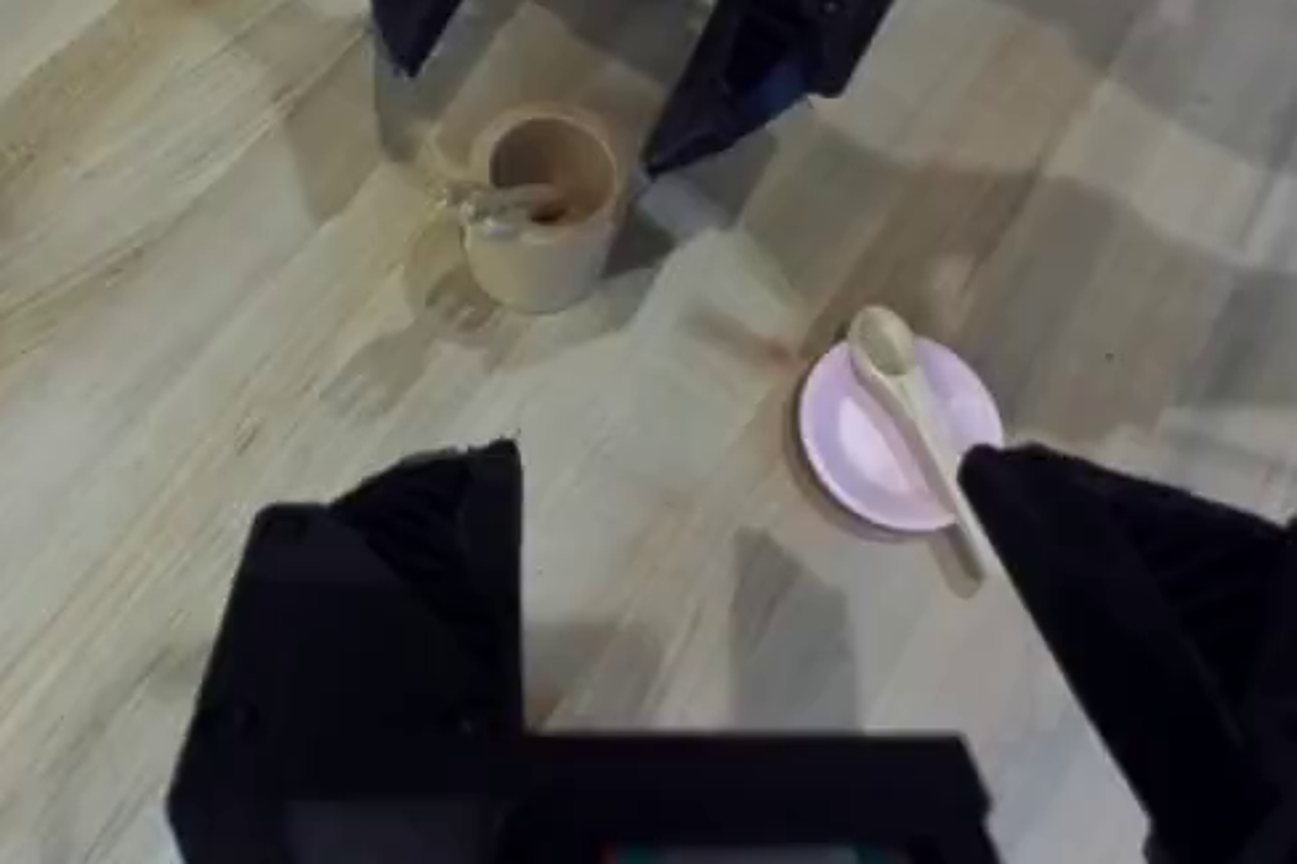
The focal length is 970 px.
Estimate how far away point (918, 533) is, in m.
0.357
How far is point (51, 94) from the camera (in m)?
0.396
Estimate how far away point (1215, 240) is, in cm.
42.5
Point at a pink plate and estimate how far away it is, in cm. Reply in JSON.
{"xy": [859, 453], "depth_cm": 37.2}
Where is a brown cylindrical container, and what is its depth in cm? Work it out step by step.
Location: (540, 256)
Edge pixels: (536, 312), (552, 108)
Size in pixels = √((552 - 536)² + (312 - 108)²) = 205 px
Physical size ≈ 7.6 cm
Distance from the camera = focal length × physical size / size in pixels = 970 × 7.6 / 205 = 36.0 cm
